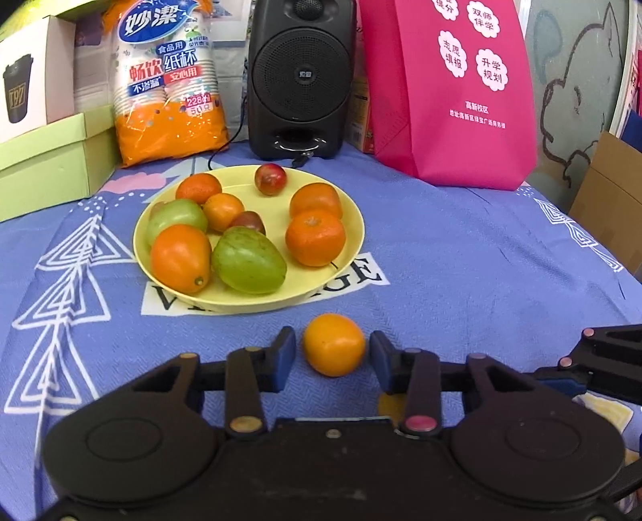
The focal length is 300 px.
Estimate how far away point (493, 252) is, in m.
0.265
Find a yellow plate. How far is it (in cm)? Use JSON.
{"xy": [353, 240], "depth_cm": 22.3}
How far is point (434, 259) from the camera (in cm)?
24.0
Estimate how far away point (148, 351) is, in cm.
13.7
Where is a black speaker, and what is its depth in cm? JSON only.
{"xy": [301, 76], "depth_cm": 29.1}
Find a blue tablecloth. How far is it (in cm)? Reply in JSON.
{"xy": [461, 256], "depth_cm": 24.9}
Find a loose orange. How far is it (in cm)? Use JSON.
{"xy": [334, 344], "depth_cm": 13.9}
